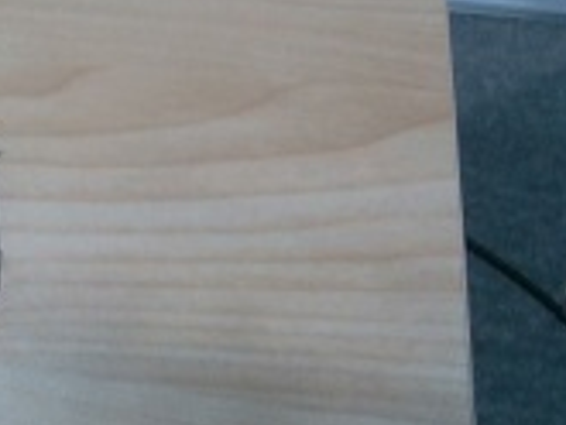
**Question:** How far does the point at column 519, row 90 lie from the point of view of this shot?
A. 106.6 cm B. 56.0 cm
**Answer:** A

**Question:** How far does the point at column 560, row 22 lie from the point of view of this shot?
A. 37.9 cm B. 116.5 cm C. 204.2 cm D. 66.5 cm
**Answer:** B

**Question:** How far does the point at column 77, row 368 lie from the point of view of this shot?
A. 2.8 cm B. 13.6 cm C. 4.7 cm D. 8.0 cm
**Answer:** B

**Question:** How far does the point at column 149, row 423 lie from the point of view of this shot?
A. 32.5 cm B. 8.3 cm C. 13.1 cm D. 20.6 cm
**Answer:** C

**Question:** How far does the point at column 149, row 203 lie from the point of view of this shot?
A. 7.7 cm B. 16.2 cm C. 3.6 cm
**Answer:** B

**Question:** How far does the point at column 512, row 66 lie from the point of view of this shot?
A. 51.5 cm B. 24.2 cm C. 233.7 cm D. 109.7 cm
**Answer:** D

